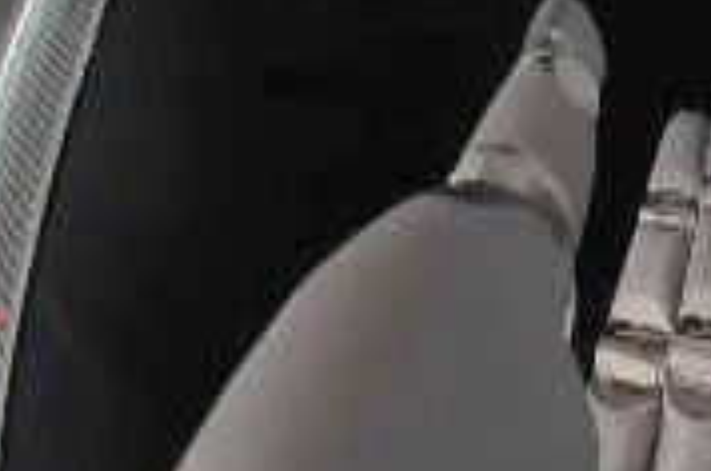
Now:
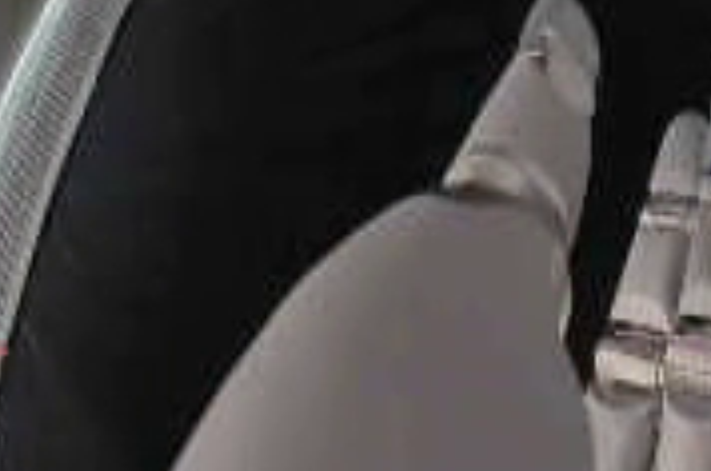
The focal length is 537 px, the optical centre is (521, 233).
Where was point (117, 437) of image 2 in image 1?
[135, 388]
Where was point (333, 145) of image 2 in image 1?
[335, 72]
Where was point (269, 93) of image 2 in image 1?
[269, 28]
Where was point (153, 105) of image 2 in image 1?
[154, 55]
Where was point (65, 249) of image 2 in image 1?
[75, 209]
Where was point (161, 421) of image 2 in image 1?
[177, 366]
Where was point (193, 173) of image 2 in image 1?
[197, 116]
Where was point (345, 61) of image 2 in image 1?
out of view
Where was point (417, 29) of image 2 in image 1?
out of view
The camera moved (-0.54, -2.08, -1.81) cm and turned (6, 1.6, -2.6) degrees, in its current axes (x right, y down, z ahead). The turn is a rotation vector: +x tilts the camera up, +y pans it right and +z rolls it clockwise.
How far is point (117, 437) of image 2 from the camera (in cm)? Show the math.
Match in image 1: (135, 388)
Lens distortion: too large to triangulate
Depth by eye ≈ 78.5 cm
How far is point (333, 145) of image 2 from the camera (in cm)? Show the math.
Match in image 1: (335, 72)
Lens distortion: too large to triangulate
Depth by eye ≈ 84.9 cm
